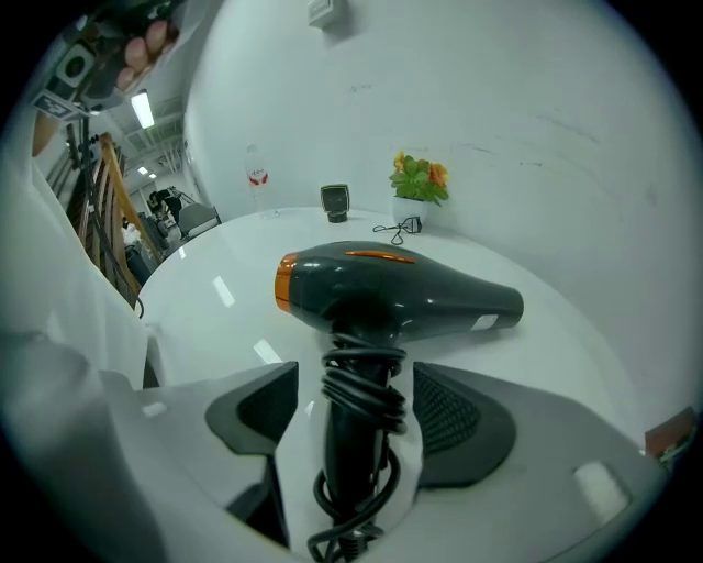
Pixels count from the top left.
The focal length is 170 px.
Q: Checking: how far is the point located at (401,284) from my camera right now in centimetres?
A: 11.3 cm
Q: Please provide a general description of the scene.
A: A dark hair dryer with orange accents is held in front of the camera, above a white table set against a pale wall. Several smaller items, including a potted plant with orange and yellow flowers, are near the far edge of the table. An indoor area with ceiling lights is visible in the background on the left.
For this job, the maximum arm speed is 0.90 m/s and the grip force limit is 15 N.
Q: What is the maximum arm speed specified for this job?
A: The maximum arm speed specified is 0.90 m/s.
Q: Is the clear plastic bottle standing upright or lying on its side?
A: The clear plastic bottle is standing upright.
